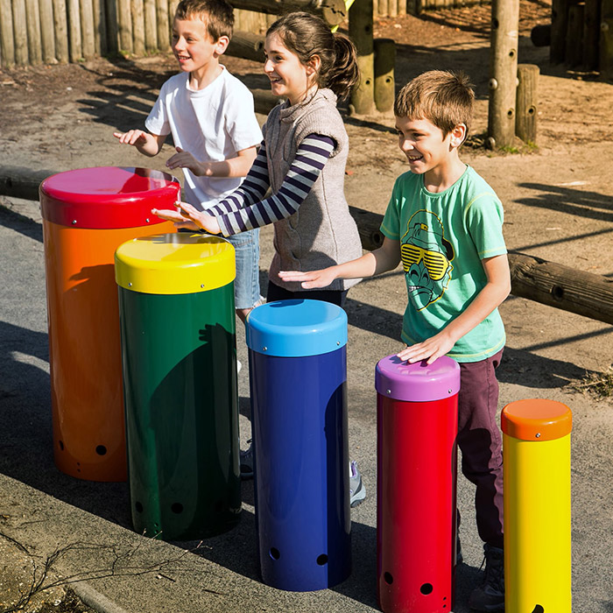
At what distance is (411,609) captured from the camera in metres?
3.15

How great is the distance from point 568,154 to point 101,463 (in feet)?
21.5

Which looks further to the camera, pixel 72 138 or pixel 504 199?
pixel 72 138

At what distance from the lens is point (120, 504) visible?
153 inches

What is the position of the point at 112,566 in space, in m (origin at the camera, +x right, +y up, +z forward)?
(-0.66, -0.88, 3.46)

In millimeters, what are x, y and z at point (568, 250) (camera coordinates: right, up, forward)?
(1758, 373, 6840)

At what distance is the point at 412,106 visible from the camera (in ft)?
9.75

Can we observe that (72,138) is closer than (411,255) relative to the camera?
No

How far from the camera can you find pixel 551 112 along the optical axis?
1077 centimetres

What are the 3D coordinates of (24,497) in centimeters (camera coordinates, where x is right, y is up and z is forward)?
(-109, -74, 392)

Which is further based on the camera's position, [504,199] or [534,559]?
[504,199]

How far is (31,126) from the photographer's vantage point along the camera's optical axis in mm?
10539

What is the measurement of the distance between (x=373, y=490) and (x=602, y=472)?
2.98ft

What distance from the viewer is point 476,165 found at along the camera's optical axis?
8.96 metres

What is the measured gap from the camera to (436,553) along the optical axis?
10.1 feet

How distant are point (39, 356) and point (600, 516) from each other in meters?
2.91

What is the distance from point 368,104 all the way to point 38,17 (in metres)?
4.74

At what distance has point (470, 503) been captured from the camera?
3.83m

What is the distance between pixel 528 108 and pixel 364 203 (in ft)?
8.15

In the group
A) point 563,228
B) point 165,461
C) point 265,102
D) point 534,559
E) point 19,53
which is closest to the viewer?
point 534,559

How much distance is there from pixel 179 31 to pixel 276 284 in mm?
1176

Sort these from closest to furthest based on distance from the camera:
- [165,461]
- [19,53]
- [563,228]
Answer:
1. [165,461]
2. [563,228]
3. [19,53]

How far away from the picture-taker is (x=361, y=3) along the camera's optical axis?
1018 cm
